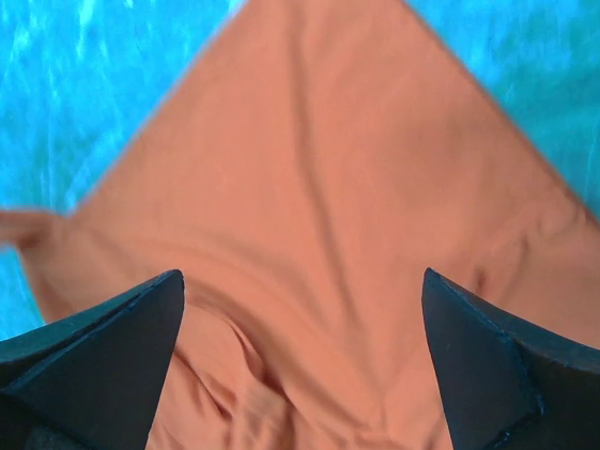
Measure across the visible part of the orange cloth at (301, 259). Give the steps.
Physical size ≈ 32.8 cm
Edges: (171, 96), (451, 448)
Size in pixels = √((451 - 171)² + (448 - 96)²) = 450 px
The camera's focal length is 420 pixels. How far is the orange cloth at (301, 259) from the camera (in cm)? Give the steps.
Distance = focal length · physical size / size in pixels = 420 · 32.8 / 450 = 30.6 cm
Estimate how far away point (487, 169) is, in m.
0.248
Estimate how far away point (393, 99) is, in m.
0.265
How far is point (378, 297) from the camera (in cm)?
28.4
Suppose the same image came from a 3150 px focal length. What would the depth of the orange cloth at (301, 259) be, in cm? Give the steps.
Distance = focal length · physical size / size in pixels = 3150 · 32.8 / 450 = 229.6 cm
